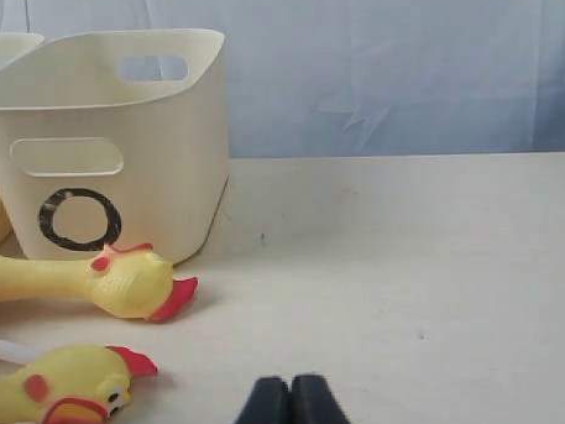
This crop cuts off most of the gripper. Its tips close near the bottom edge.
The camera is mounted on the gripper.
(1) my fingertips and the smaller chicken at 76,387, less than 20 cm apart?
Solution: nope
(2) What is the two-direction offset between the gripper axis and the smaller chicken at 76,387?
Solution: 11.6 cm to the left; 11.5 cm down
